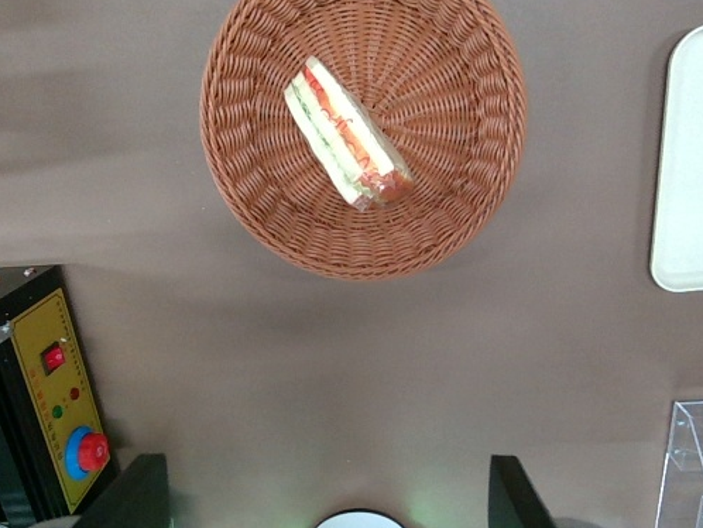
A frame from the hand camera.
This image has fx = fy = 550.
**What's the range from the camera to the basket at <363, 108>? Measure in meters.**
About 0.495 meters.

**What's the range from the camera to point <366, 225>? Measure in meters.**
About 0.568 meters.

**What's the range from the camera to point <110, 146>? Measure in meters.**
About 0.572 meters.

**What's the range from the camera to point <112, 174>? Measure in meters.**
About 0.581 meters.

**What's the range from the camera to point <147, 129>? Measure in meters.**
About 0.565 meters.

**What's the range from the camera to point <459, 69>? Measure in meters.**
About 0.515 meters.

